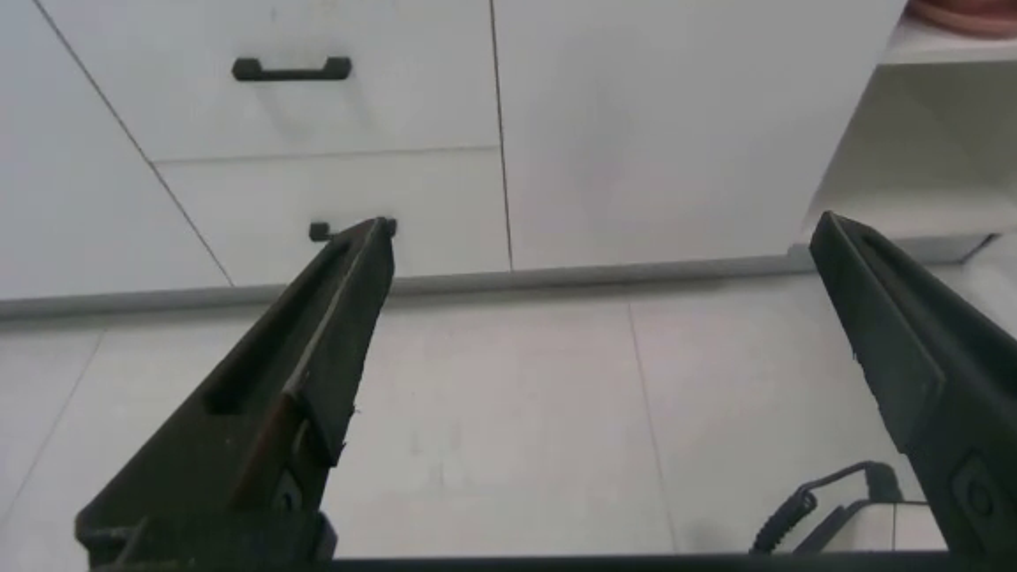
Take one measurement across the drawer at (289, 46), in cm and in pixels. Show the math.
Physical span ≈ 36.9 cm
Opposite edges: (77, 51), (492, 42)
Apparent span = √((492 − 77)² + (51 − 42)²) = 415 px
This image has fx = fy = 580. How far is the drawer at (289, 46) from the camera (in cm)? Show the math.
Depth = focal length × physical span ÷ apparent span = 580 × 36.9 ÷ 415 = 51.6 cm
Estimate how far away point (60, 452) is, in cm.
72.3
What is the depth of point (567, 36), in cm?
54.3
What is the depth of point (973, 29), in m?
0.618
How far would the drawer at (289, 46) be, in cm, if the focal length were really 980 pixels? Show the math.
Depth = focal length × physical span ÷ apparent span = 980 × 36.9 ÷ 415 = 87.1 cm
